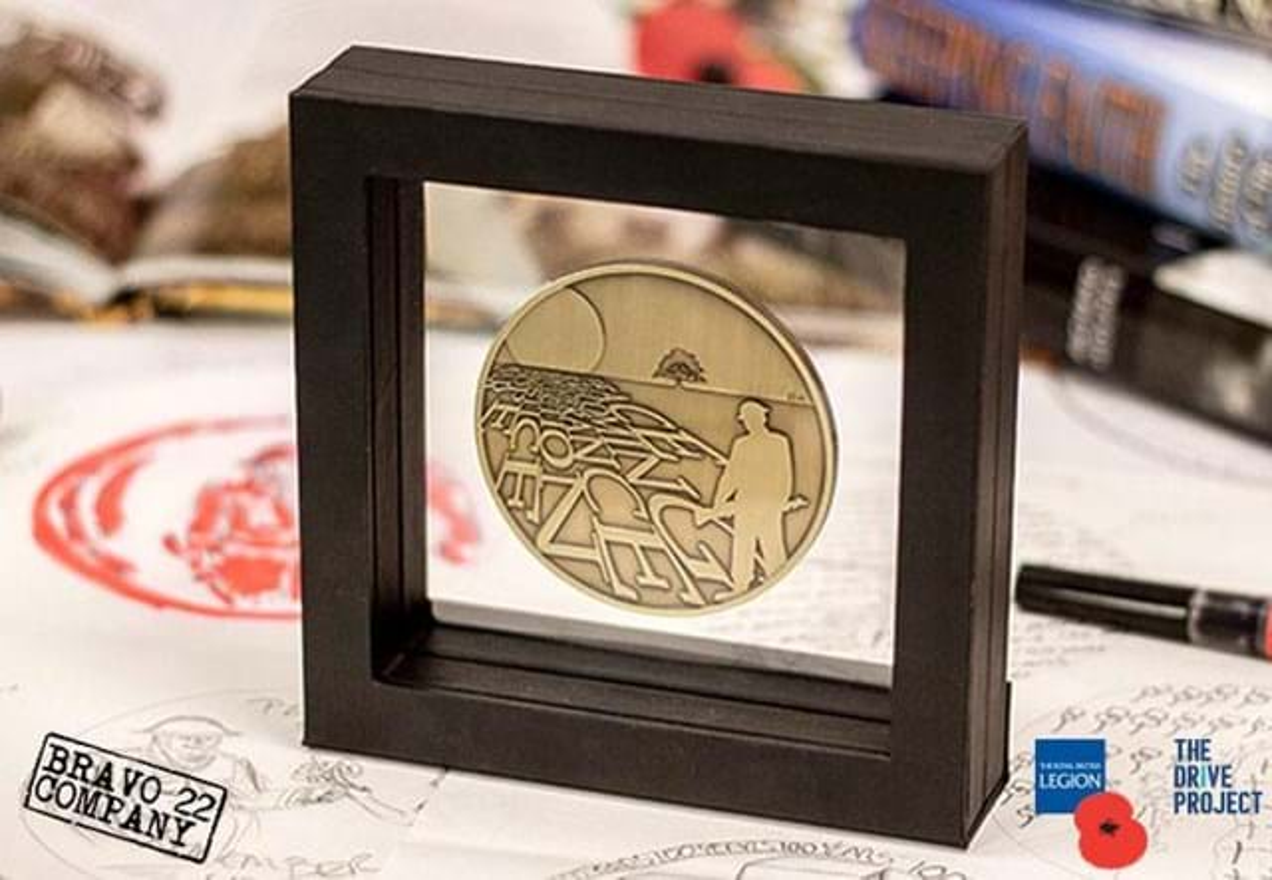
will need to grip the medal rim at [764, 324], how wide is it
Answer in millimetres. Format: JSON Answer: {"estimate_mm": 52}
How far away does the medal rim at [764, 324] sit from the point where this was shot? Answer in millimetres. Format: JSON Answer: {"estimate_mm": 670}
